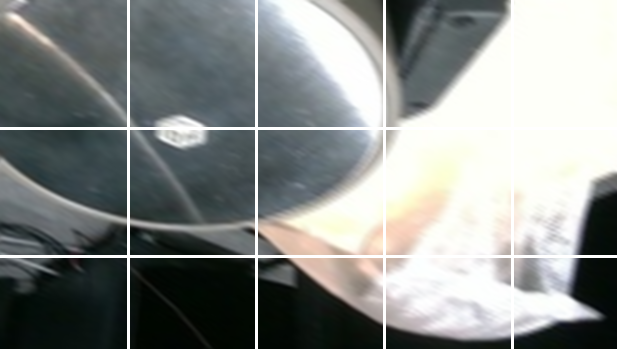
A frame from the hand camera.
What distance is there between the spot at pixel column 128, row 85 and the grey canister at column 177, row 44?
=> 0.010 meters.
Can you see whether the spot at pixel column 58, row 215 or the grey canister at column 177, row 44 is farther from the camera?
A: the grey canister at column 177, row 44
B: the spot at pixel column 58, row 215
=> B
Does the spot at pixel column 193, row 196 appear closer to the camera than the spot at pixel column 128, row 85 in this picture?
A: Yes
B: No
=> B
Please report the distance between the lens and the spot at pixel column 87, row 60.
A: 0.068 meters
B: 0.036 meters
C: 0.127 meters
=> A
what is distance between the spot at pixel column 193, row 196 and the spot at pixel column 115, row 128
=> 0.019 meters.
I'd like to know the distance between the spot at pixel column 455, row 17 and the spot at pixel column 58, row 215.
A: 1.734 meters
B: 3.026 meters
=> A
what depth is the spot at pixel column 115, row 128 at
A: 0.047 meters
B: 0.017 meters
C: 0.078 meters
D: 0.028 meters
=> C
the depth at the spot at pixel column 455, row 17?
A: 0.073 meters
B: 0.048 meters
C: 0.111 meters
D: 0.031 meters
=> A
